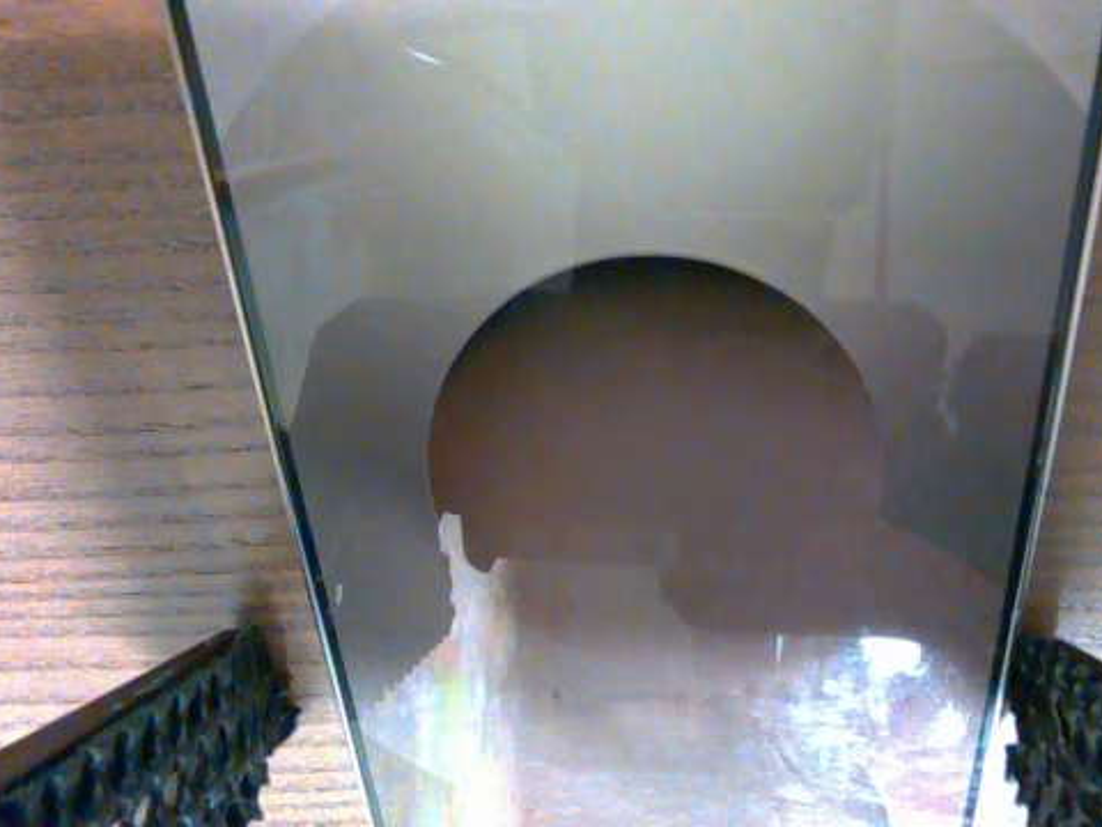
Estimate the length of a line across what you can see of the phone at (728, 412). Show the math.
Real size ≈ 8.5 cm
Opposite edges: (265, 412), (1057, 412)
Size in pixels = 1057 − 265 = 792 px
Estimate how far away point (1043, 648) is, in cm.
9.2
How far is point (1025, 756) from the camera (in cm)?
9.7
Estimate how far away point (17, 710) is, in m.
0.100
